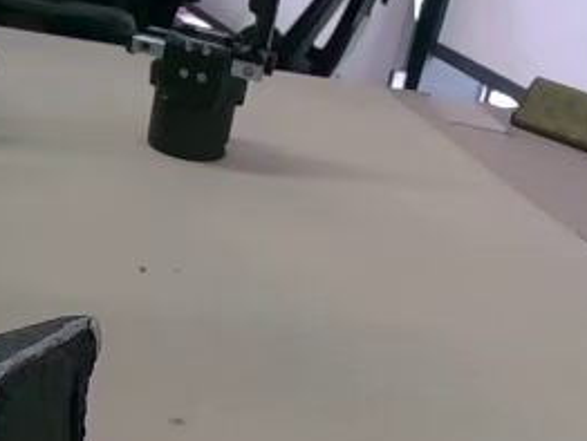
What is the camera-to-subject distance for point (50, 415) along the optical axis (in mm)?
88

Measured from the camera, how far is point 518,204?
566 mm

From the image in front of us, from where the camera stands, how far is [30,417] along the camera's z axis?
8.2 centimetres

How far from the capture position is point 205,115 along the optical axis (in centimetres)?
49.4

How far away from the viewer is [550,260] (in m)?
0.477
